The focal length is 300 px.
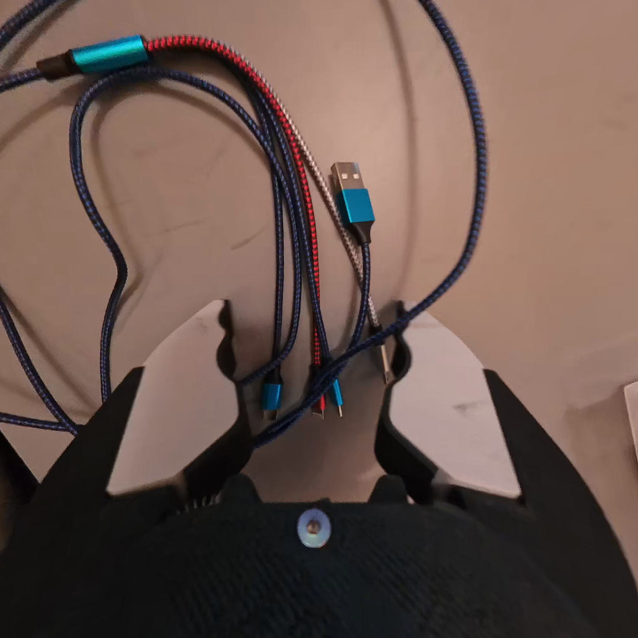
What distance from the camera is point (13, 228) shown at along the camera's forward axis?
0.433 feet

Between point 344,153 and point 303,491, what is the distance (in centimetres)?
17.3

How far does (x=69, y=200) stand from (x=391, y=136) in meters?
0.145

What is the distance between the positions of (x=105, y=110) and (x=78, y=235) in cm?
5.4

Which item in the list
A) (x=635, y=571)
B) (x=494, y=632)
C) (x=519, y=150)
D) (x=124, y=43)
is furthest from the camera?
(x=635, y=571)

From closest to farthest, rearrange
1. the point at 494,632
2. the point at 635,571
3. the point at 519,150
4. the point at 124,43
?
1. the point at 494,632
2. the point at 124,43
3. the point at 519,150
4. the point at 635,571

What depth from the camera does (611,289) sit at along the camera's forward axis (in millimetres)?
149

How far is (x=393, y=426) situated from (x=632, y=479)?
0.198 m

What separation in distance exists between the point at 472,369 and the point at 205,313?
0.093m

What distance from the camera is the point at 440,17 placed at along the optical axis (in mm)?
116

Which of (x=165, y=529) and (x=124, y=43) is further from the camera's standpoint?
(x=124, y=43)

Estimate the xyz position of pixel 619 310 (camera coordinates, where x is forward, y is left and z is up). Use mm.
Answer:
(151, -149, 4)

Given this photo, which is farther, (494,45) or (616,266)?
(616,266)

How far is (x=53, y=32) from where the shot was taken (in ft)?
0.386

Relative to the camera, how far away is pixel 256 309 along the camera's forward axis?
5.69 inches

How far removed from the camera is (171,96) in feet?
0.408

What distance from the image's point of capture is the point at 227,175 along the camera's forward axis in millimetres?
132

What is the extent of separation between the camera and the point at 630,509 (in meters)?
0.175

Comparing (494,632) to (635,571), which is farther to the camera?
(635,571)

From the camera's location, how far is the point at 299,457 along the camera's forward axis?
161 mm

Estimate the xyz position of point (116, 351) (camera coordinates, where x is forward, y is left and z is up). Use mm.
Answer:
(145, 100, -16)

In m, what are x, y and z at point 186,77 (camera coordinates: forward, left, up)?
(0.117, 0.052, 0.095)

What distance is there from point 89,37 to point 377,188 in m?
0.131
